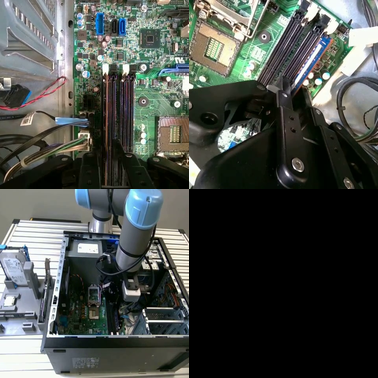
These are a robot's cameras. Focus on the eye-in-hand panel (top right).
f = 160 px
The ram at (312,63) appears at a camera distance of 0.130 metres.
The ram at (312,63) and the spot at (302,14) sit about 0.041 metres from each other.
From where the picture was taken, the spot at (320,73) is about 0.165 metres away.
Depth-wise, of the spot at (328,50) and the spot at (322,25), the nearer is the spot at (322,25).
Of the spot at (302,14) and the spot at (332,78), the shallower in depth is the spot at (302,14).
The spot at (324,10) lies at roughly 0.137 metres from the camera.
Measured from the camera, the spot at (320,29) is 0.132 metres away.
